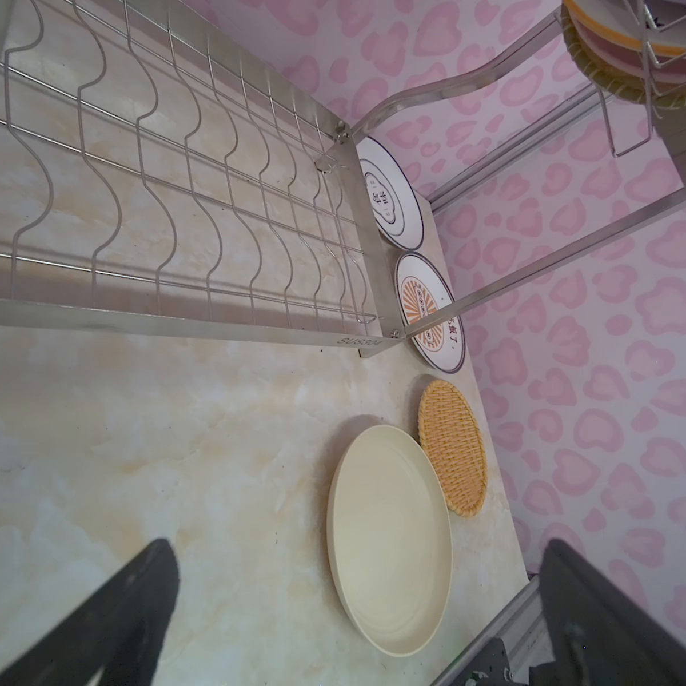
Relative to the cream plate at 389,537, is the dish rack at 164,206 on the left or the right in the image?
Left
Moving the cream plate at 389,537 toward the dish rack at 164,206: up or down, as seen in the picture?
Up
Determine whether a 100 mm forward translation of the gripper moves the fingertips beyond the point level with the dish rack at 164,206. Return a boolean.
False
